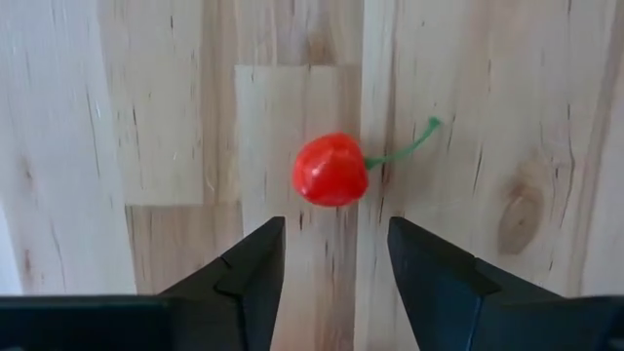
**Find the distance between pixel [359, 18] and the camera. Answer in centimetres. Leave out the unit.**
9.9

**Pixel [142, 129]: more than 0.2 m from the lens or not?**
No.

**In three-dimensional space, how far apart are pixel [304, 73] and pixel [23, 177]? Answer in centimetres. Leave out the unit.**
10.4

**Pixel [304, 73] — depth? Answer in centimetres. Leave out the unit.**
10.3

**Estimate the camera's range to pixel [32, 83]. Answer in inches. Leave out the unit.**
4.0

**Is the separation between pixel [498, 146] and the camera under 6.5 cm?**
No.

